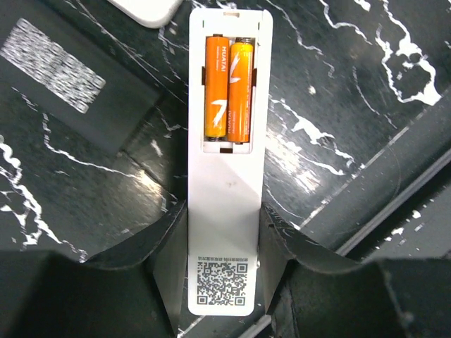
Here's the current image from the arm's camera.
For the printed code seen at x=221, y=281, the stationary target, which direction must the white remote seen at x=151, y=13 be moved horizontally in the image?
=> right
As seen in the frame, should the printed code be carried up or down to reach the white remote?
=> up
